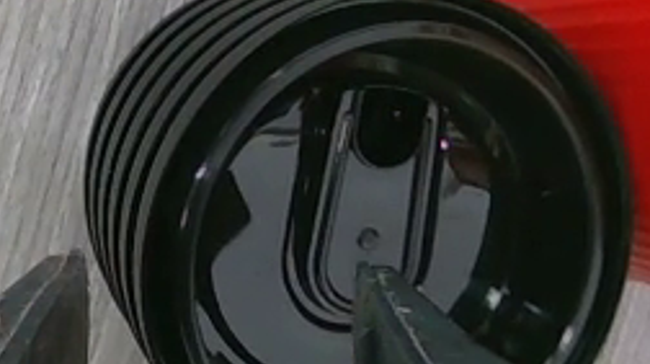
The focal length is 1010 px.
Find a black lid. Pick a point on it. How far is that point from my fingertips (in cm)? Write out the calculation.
Where the fingertips would meet: at (217, 289), depth ≈ 14.9 cm
Black lid: at (303, 130), depth ≈ 17.6 cm
Forward = object depth - fingertip depth = 17.6 - 14.9 = 2.7 cm
Right of the fingertips ≈ 1.4 cm
Down from the fingertips ≈ -2.4 cm
Distance = √(forward² + right² + down²) = √(2.7² + 1.4² + (-2.4)²) = 3.9 cm
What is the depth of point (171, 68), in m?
0.176
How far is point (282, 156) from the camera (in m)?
0.178
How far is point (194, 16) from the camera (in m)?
0.191
